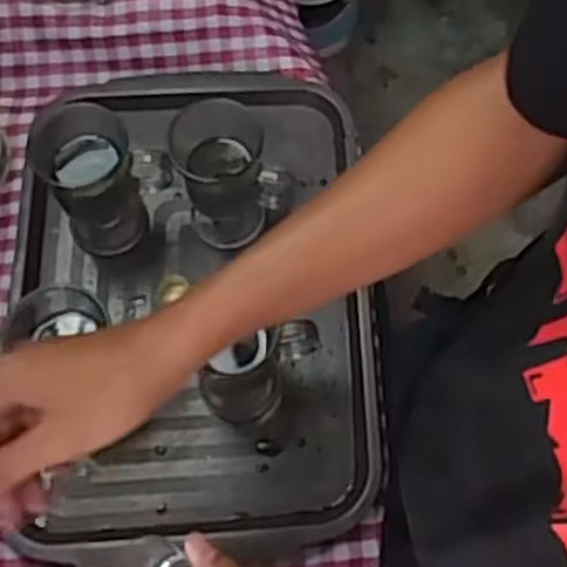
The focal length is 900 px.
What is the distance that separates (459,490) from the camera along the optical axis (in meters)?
0.42

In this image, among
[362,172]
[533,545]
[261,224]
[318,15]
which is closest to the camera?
[533,545]

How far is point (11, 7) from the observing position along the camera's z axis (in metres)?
0.89

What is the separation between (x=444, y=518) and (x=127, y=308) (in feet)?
1.52

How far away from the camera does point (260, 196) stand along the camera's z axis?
2.523 ft

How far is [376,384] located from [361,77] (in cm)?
108.3

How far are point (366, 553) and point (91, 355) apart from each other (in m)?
0.36

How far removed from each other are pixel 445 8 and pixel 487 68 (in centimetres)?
149.4

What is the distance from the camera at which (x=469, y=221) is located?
0.48 meters

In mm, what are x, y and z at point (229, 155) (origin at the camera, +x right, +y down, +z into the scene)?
(-45, -109, 755)

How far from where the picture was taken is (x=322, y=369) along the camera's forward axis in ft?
2.60

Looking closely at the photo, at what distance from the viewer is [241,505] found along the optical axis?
29.83 inches

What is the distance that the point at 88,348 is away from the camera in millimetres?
482

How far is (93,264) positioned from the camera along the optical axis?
85.0 cm

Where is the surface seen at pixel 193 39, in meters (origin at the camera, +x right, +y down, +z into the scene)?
(-0.090, -0.246, 0.892)

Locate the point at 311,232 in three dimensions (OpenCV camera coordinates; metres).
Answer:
(0.015, -0.027, 0.470)

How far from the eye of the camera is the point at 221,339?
1.567ft

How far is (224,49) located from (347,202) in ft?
1.55

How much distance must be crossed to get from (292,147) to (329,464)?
0.965ft

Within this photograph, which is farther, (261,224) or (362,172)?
(261,224)

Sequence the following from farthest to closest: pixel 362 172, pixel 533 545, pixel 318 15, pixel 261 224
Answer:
pixel 318 15 > pixel 261 224 > pixel 362 172 > pixel 533 545

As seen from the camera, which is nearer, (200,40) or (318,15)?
(200,40)
